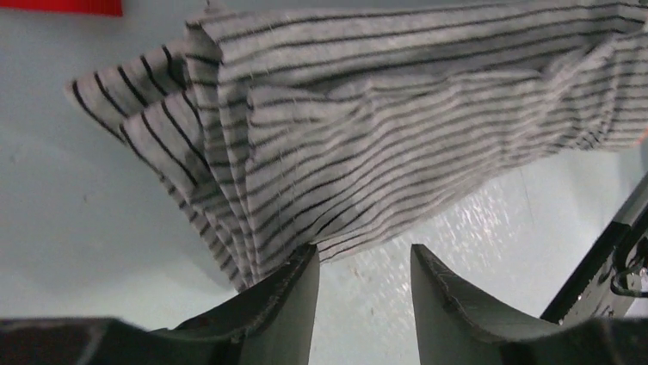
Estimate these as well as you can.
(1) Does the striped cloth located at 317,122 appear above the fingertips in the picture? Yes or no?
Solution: Yes
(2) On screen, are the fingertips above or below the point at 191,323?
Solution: Above
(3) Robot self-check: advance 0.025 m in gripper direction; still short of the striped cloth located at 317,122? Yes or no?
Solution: No
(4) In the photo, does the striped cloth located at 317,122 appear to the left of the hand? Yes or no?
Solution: Yes
